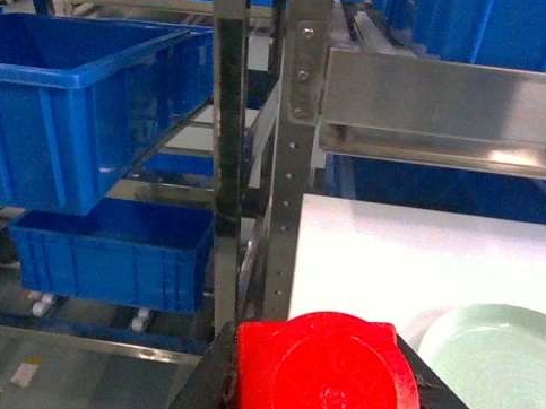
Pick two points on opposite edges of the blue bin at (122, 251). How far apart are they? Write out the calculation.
True span ≈ 42.7 cm
Endpoints: (12, 237), (206, 263)
Apparent span = √((206 − 12)² + (263 − 237)²) = 196 px
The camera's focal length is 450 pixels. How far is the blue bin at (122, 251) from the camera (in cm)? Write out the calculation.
Depth = focal length × true span / apparent span = 450 × 42.7 / 196 = 98.0 cm
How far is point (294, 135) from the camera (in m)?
0.64
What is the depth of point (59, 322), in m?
0.98
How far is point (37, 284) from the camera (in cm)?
104.5
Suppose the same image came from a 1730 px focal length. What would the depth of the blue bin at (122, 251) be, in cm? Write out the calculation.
Depth = focal length × true span / apparent span = 1730 × 42.7 / 196 = 376.9 cm
